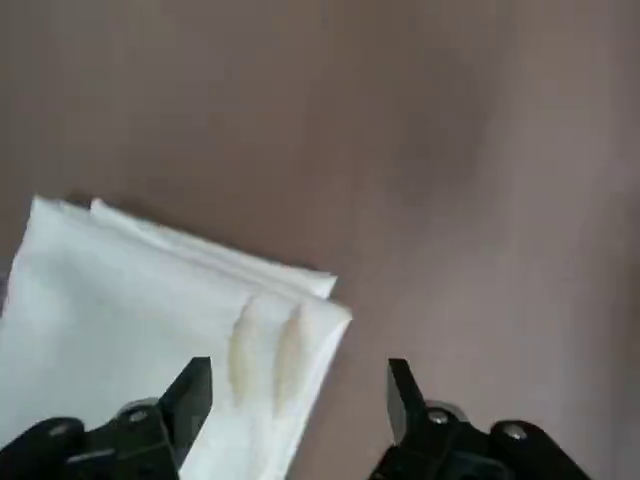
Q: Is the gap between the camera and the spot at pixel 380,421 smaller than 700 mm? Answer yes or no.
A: yes
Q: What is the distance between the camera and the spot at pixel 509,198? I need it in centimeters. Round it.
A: approx. 35 cm
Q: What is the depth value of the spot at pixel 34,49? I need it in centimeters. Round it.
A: approx. 24 cm
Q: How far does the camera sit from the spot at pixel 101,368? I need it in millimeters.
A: approx. 252 mm
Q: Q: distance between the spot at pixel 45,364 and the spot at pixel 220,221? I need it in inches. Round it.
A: approx. 6 in
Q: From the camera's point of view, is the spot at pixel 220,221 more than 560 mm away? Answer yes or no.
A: no
